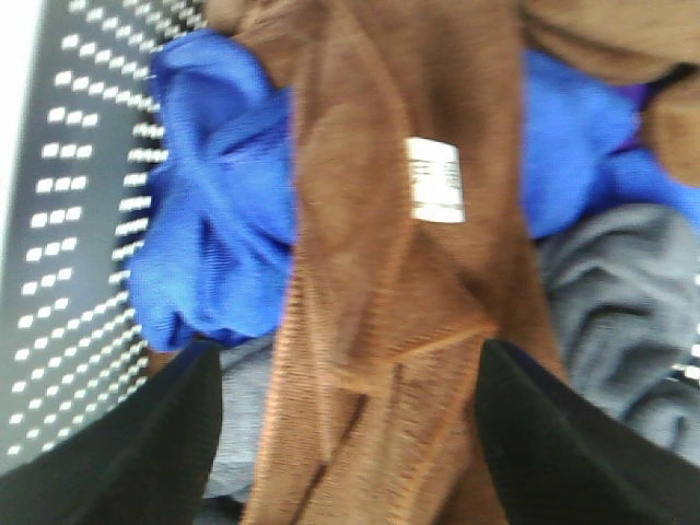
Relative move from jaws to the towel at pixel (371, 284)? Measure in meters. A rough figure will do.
right: 0.01, up: 0.01, forward: 0.03

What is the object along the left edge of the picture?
It is the pale, perforated side of a basket or similar container.

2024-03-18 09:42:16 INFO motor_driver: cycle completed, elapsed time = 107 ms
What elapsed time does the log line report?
107 ms

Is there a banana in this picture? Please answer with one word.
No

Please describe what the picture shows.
The picture shows a close view of crumpled brown, blue and grey fabric items in a perforated container, with two dark, blurred gripper fingers at the bottom.

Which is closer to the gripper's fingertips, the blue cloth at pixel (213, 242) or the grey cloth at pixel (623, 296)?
blue cloth

